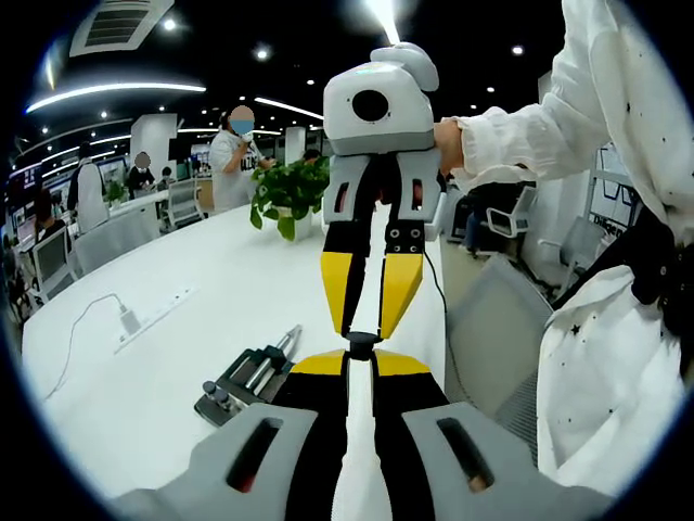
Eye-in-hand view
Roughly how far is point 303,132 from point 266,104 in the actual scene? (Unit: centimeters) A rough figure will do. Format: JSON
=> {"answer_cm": 131}
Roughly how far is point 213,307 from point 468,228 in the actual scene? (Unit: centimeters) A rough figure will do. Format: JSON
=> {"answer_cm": 273}
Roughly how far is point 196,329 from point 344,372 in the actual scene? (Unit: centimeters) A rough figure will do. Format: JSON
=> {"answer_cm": 43}
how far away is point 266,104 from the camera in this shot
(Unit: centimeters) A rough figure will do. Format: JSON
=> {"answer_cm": 454}
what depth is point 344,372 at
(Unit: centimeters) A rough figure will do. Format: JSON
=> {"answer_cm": 9}
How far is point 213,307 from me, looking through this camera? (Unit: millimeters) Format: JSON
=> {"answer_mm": 430}
